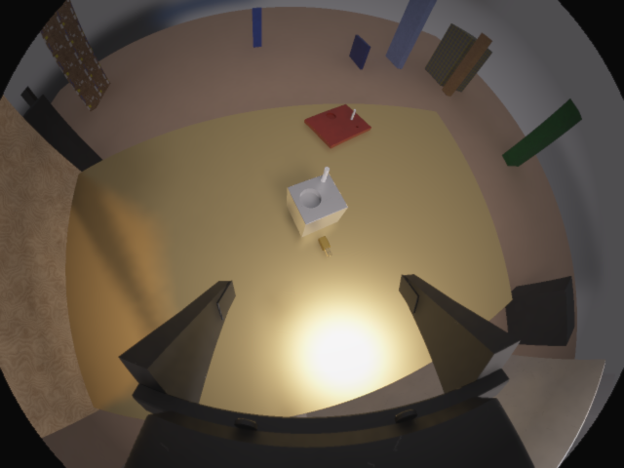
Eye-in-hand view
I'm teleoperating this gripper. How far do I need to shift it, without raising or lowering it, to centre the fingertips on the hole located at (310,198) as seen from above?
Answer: 4.9 in.
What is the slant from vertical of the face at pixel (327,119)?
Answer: 83 deg.
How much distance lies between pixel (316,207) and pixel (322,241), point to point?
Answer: 2.5 in.
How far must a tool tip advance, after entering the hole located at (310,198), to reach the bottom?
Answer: 0.5 in.
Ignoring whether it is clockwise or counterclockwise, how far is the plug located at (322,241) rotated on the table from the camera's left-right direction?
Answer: 66 deg.
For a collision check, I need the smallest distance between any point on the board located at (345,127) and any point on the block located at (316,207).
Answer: 4.0 in.
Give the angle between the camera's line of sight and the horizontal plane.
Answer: 72 deg.
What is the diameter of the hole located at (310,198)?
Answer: 1.2 in.
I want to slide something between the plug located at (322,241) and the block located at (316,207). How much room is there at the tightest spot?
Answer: 0.6 in.
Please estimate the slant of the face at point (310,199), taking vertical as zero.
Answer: 89 deg.
